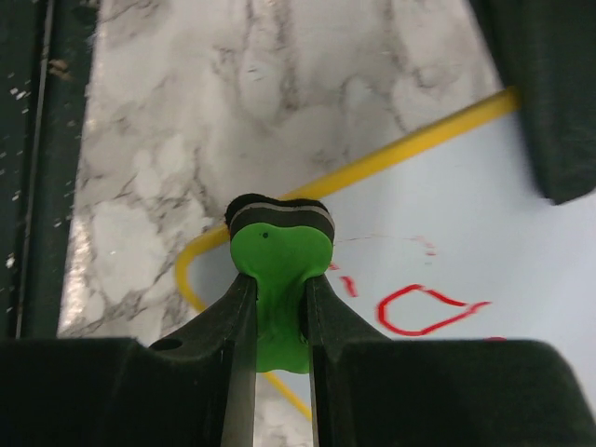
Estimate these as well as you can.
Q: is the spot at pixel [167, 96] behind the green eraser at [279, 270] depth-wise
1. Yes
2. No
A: 1
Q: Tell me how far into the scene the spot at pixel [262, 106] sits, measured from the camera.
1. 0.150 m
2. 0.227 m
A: 2
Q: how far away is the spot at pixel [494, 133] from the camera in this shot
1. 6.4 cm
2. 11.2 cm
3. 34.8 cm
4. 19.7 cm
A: 2
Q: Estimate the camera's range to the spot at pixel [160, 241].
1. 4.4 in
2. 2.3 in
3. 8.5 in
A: 3
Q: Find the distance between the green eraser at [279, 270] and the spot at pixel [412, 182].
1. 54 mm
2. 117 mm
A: 1
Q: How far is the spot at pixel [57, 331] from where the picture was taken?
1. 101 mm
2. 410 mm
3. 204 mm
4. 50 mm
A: 3
